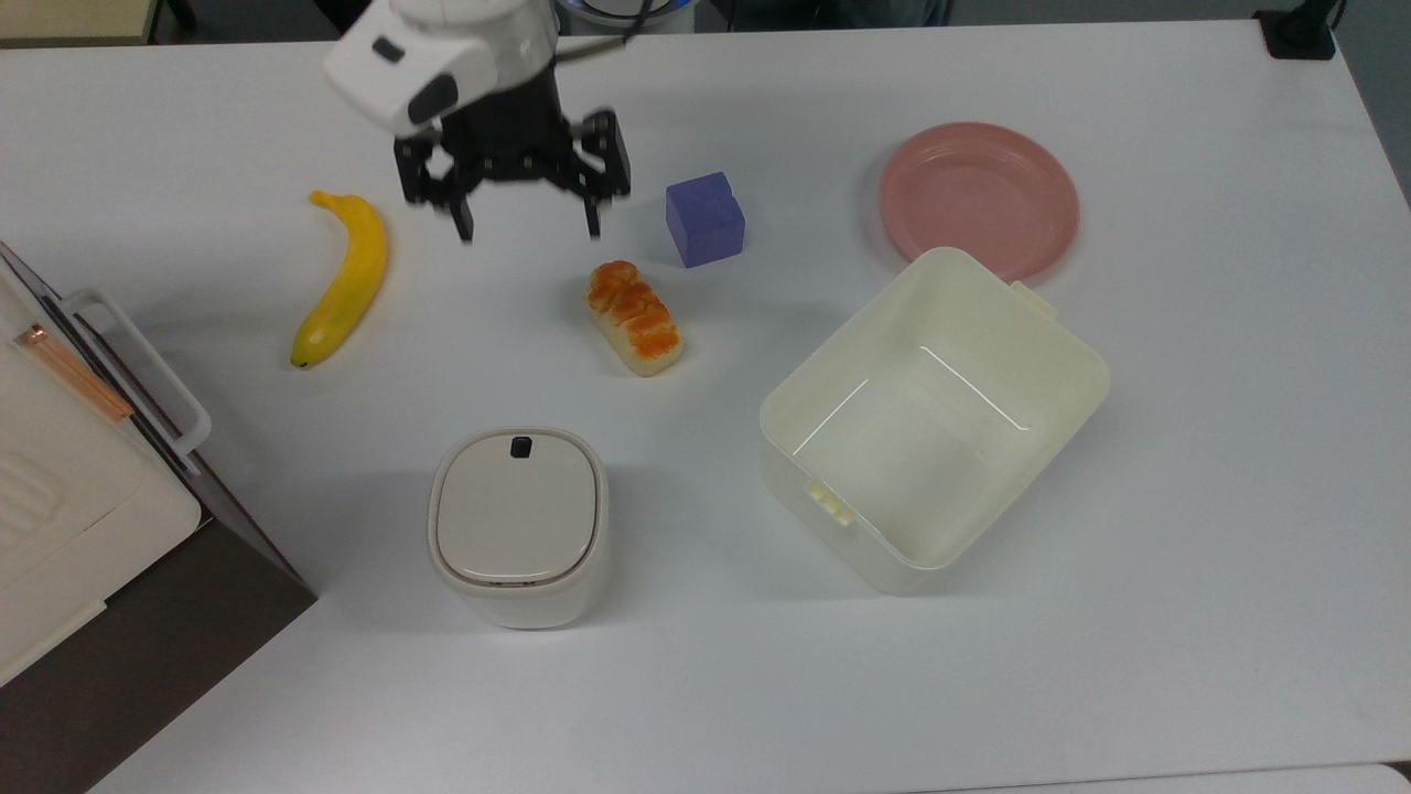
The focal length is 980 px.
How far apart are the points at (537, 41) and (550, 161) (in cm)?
10.9
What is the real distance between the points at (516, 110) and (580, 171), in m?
0.11
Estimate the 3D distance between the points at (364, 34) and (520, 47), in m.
0.08
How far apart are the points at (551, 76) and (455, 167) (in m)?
0.11
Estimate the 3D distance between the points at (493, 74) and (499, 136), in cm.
5.5
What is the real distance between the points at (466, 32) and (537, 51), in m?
0.05
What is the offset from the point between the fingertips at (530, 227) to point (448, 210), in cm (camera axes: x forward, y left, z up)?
-3.0, 5.3, 0.7
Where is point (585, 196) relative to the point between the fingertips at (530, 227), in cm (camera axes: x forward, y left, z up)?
-4.4, -4.6, 1.4
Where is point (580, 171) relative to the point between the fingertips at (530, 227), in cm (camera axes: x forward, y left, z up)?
-3.9, -4.1, 3.2
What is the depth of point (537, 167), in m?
0.64
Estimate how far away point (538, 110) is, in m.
0.59
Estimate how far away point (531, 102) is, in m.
0.58
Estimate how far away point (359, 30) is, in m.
0.53
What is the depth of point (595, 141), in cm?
63.0
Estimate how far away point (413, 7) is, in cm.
51.0
